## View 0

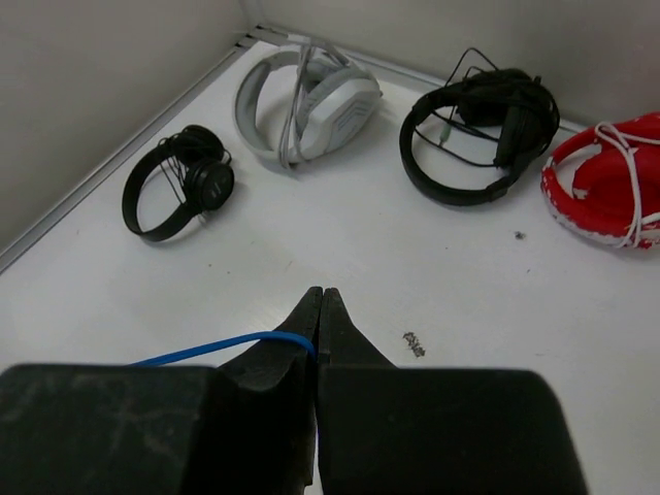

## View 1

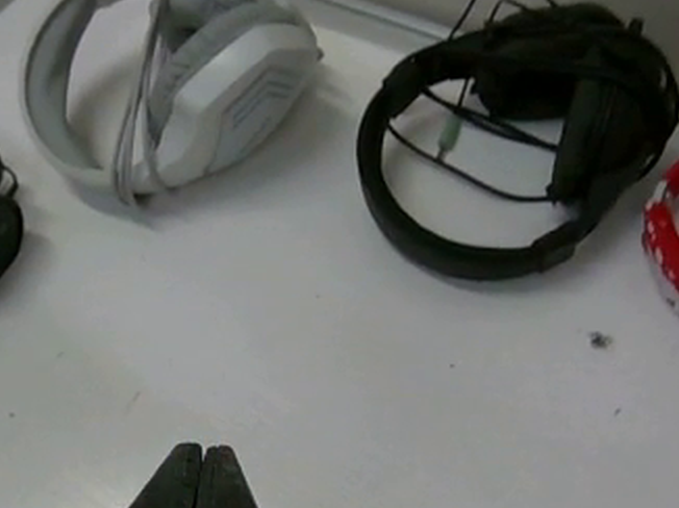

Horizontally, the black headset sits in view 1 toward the right.
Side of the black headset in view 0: right.
